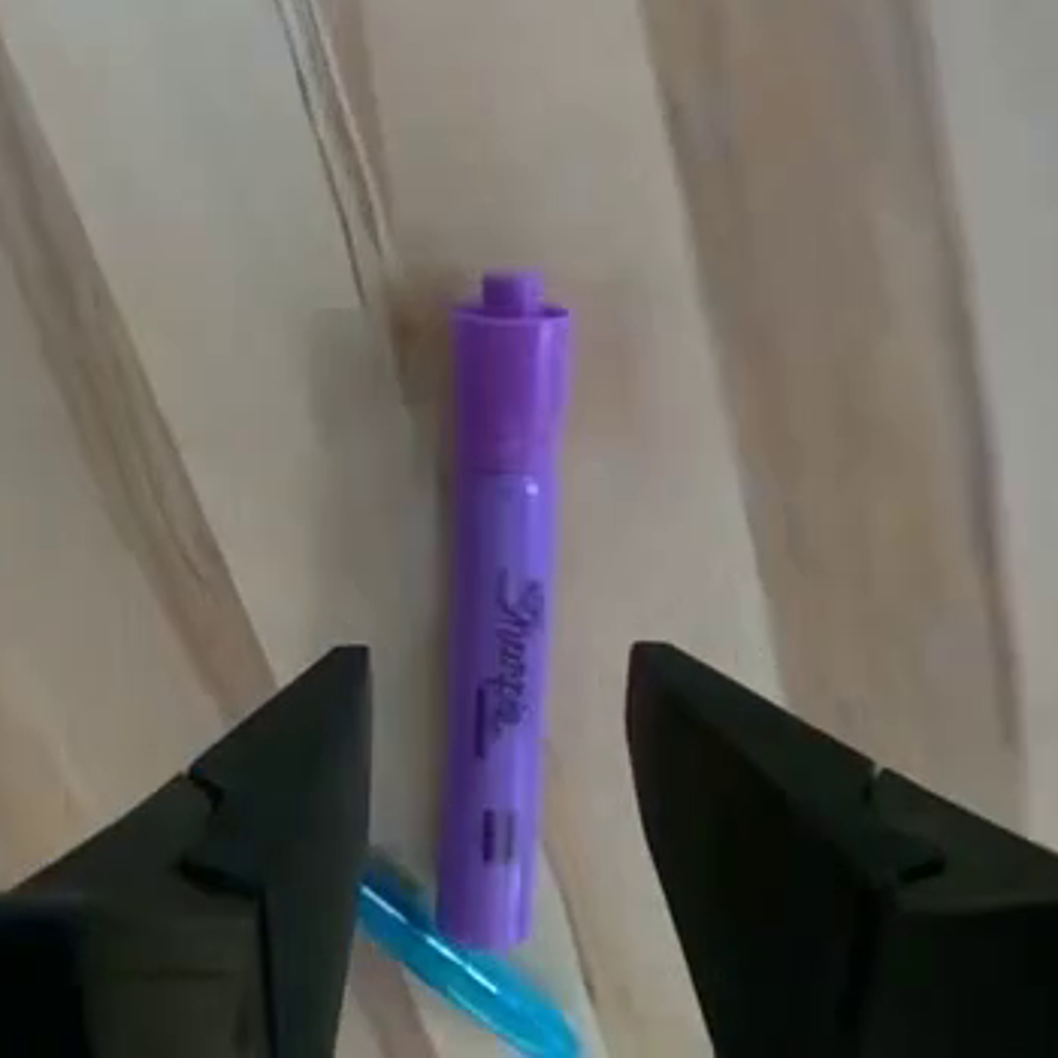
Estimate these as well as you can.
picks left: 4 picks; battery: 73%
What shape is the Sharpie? Long and roughly cylindrical
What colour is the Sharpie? Purple
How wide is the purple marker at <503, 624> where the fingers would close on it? 0.7 inches
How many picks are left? 4 picks
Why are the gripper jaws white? They're black, not white.
